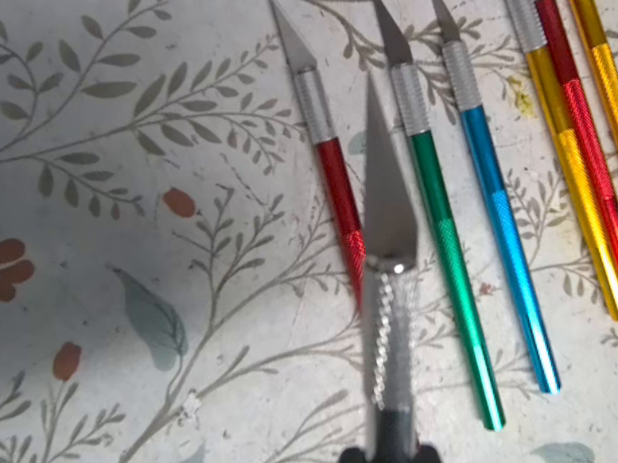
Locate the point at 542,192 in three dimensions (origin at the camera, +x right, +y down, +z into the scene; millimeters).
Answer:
(80, -12, 174)

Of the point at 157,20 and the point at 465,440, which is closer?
the point at 157,20

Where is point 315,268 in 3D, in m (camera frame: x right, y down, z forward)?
(0.003, 0.010, 0.166)

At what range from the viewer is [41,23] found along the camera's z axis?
0.490 feet

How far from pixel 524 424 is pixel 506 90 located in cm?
10.6

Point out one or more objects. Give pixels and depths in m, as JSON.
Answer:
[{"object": "silver knife", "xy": [394, 337], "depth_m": 0.078}]

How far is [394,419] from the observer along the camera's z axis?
0.083 meters

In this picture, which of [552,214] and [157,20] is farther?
[552,214]

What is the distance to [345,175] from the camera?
15.8cm

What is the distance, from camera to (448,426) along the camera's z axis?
6.96 inches

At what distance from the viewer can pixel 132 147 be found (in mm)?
155

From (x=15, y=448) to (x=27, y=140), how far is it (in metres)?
0.076

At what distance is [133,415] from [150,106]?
3.17 inches

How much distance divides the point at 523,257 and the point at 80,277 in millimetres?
131

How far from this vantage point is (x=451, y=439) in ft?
0.581

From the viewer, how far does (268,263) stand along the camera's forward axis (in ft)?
0.537

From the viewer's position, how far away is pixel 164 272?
0.160m

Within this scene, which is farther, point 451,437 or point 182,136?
point 451,437
